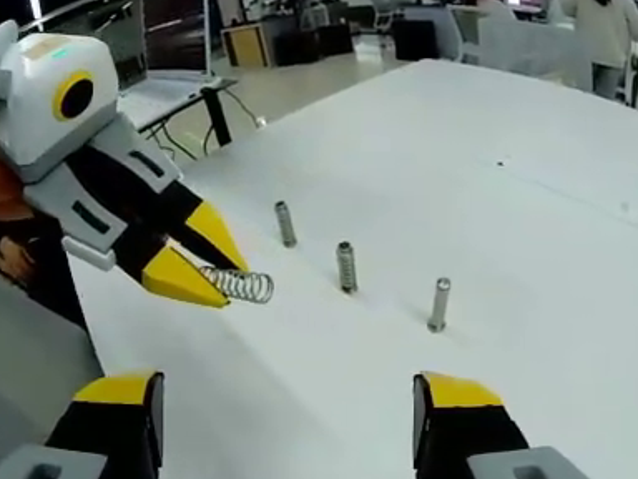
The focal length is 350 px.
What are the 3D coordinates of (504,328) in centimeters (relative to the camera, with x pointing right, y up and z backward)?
(17.0, -8.1, -28.2)

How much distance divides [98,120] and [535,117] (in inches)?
30.31

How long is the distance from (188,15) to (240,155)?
290 mm

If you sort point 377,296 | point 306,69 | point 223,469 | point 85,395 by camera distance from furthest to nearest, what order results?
1. point 306,69
2. point 377,296
3. point 223,469
4. point 85,395

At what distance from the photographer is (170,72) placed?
63.6 centimetres

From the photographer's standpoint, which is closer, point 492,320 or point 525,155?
point 492,320

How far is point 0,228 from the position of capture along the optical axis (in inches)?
32.27

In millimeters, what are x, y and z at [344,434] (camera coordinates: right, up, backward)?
(23, -147, -236)

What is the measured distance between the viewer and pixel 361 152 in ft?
1.89

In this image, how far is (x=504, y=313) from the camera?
0.965ft

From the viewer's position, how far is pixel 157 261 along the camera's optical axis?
168 millimetres

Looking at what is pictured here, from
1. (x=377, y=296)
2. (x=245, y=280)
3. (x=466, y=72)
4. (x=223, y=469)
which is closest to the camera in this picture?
(x=245, y=280)

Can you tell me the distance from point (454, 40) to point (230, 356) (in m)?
4.59

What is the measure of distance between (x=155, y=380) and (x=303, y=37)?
526.4 cm

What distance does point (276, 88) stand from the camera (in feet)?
12.41

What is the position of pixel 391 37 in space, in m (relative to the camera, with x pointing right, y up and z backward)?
(1.125, 2.910, -4.461)

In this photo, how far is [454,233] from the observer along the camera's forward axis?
390 mm

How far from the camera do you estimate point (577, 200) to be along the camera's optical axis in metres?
0.40

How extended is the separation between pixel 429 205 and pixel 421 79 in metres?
0.62

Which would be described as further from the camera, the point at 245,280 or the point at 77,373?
the point at 77,373

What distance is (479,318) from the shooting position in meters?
0.30

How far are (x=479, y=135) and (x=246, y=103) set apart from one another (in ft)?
11.00
